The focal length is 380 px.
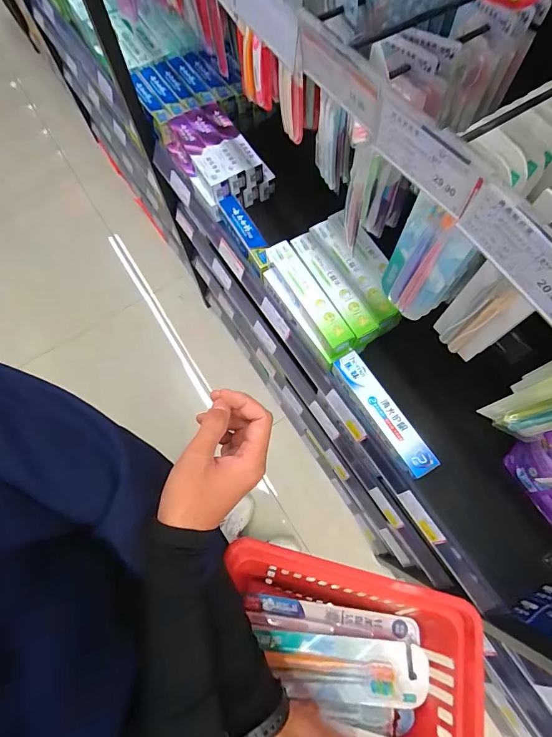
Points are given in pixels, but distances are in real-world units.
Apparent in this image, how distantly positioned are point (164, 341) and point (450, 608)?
1436mm

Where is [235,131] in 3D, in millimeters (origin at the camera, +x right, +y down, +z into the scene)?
(-85, -493, 782)

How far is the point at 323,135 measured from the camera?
48.8 cm

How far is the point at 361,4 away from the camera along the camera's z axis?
36.8cm

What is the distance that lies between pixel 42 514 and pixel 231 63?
3.309ft

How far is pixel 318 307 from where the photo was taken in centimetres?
64.5

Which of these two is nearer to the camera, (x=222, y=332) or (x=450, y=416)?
(x=450, y=416)

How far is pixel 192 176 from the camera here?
804 millimetres

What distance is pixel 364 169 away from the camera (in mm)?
403

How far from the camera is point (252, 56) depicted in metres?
0.526

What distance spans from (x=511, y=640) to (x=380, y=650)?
202 millimetres

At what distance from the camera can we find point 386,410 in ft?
2.037

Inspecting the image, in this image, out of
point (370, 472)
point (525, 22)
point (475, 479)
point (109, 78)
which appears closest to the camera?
point (525, 22)

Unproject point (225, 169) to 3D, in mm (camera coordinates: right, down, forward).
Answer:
(-100, -397, 749)

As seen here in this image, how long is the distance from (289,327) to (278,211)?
317 millimetres

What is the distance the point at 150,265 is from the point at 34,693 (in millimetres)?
1824

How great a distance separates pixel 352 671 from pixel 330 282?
1.791 ft

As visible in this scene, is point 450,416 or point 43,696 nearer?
point 43,696

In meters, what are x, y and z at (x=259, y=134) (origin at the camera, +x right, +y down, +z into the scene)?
(-0.043, -0.612, 0.984)

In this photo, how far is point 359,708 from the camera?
0.442 m

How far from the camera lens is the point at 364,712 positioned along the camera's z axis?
17.32 inches

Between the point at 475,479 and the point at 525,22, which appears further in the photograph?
the point at 475,479

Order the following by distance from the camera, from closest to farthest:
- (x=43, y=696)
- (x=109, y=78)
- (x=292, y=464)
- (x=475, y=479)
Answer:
(x=43, y=696)
(x=475, y=479)
(x=109, y=78)
(x=292, y=464)
